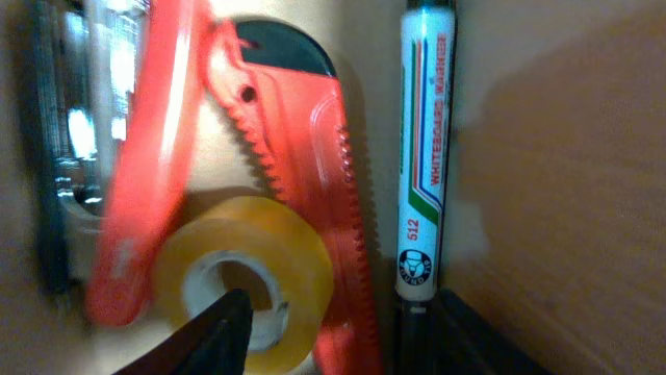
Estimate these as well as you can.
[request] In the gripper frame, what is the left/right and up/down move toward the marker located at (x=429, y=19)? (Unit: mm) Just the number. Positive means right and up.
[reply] 28, 73
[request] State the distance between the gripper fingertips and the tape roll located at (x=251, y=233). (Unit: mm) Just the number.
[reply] 31
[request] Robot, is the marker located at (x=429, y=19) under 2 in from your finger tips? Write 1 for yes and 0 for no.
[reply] 0
